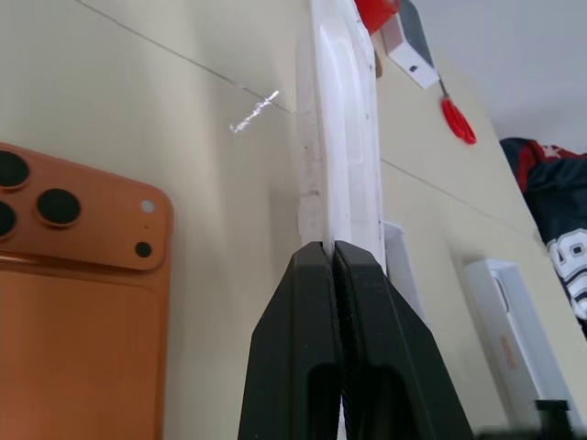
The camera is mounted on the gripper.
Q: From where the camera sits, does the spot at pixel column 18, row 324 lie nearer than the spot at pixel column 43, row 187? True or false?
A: True.
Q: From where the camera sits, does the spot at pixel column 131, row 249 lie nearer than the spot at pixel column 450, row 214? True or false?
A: True.
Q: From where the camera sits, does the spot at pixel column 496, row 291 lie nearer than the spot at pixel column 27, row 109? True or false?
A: False.
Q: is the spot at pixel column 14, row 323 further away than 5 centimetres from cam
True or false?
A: True.
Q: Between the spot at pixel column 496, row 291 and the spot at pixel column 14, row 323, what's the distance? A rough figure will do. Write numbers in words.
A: Thirty-eight centimetres.
